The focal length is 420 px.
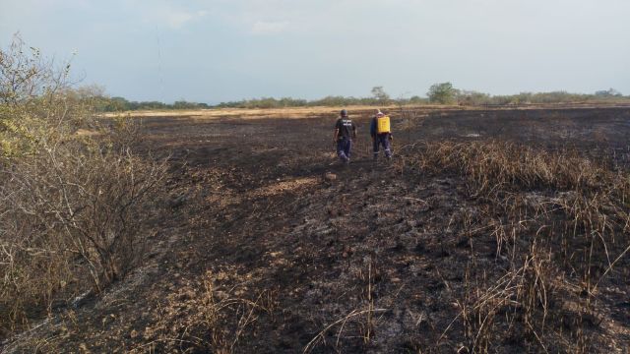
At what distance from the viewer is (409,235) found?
712 centimetres

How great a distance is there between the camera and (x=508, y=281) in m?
4.83

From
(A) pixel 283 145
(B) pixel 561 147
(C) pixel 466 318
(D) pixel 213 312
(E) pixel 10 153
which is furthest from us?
(A) pixel 283 145

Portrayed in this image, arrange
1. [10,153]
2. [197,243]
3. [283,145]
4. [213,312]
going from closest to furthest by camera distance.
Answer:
[213,312], [10,153], [197,243], [283,145]

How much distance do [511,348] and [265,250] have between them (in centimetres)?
445

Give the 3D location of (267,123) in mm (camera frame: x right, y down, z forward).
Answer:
(-3384, -3803, 30047)

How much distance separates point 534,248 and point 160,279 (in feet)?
19.4

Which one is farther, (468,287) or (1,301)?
(1,301)

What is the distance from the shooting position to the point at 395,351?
462 cm

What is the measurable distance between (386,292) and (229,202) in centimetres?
655

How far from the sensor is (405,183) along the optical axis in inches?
382

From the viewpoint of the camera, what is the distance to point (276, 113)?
1593 inches

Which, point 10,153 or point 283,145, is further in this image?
point 283,145

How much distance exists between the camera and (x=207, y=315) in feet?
18.2

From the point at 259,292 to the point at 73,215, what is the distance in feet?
10.4

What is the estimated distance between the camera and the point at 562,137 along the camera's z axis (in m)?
17.6

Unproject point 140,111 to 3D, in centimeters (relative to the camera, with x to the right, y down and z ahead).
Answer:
(-2091, -783, 5072)

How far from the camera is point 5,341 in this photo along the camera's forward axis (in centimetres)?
645

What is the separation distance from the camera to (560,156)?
999cm

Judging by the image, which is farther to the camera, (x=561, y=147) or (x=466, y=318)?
(x=561, y=147)

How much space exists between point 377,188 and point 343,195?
2.66ft

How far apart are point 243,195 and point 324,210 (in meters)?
3.45

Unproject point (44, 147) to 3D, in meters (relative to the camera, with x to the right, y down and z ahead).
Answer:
(-4.24, -0.46, 6.66)
